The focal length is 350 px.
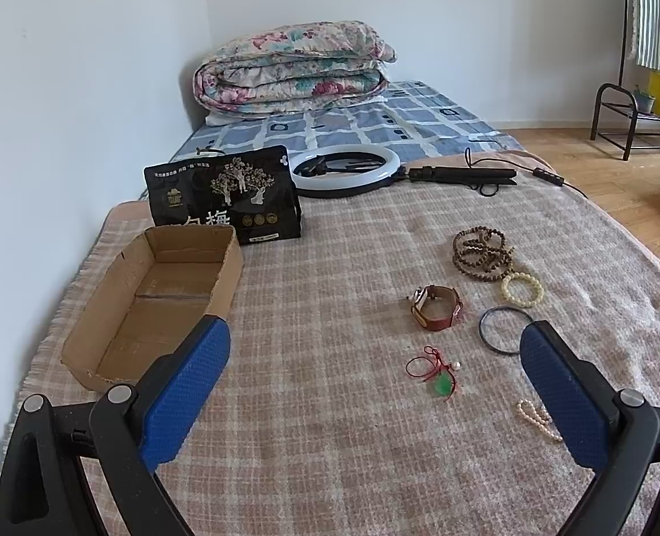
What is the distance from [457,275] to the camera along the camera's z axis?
44.3 centimetres

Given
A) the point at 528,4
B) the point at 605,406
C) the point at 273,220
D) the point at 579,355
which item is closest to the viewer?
the point at 605,406

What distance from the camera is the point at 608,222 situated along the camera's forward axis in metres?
0.470

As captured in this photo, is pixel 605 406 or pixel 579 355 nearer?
pixel 605 406

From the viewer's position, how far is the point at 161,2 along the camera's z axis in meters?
0.819

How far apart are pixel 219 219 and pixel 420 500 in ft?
1.527

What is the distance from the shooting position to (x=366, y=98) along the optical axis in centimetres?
121.9

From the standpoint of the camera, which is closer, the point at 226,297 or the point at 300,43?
the point at 226,297

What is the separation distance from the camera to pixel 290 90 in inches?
45.57

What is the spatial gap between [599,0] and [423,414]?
8.114 ft

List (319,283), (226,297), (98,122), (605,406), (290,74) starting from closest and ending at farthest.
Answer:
(605,406), (226,297), (319,283), (98,122), (290,74)

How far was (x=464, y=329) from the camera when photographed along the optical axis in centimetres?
37.6

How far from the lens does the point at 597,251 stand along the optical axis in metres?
0.426

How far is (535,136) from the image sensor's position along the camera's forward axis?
5.471 ft

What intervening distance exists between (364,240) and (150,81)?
2.739 ft

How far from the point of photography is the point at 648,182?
1.168 m

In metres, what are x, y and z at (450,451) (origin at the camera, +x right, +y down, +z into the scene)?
(0.100, 0.167, 0.271)

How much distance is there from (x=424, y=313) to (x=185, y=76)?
1.231m

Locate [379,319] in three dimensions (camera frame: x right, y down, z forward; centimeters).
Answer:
(5.7, 6.1, 40.7)

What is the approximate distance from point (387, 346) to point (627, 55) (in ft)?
6.899

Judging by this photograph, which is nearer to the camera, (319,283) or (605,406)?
(605,406)

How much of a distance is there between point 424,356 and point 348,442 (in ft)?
0.388

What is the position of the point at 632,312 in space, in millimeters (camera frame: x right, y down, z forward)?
(384, 75, 329)
